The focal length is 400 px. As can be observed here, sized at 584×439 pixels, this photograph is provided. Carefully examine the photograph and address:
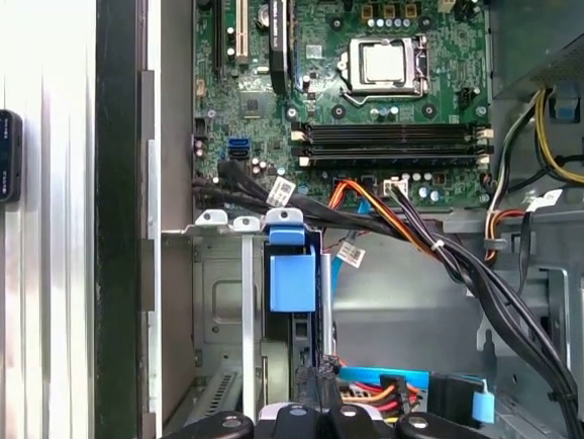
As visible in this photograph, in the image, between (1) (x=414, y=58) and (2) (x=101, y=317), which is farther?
(1) (x=414, y=58)

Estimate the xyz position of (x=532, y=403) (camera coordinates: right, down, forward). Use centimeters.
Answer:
(17.1, 13.0, 27.9)

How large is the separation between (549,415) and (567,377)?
7.2cm

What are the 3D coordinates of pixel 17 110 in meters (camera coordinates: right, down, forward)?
(-0.243, -0.096, 0.351)

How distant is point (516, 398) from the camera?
300mm

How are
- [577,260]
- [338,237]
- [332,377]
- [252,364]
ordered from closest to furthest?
[332,377] < [252,364] < [577,260] < [338,237]

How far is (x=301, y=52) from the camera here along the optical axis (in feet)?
1.11

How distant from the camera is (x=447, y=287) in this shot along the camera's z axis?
34.6cm

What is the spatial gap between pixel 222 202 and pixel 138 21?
0.522 ft

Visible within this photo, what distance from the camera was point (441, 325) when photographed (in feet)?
1.13

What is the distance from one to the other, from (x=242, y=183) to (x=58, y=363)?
238mm

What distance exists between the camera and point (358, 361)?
1.118ft

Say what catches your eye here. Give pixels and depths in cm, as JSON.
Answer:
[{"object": "green motherboard", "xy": [372, 100], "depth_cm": 33.4}, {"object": "disk", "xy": [291, 276], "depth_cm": 18.8}]

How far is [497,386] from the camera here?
0.33m

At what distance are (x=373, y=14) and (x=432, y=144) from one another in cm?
12.1

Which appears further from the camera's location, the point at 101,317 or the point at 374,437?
the point at 101,317

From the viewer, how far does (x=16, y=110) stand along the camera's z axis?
351 millimetres

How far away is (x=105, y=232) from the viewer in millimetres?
171
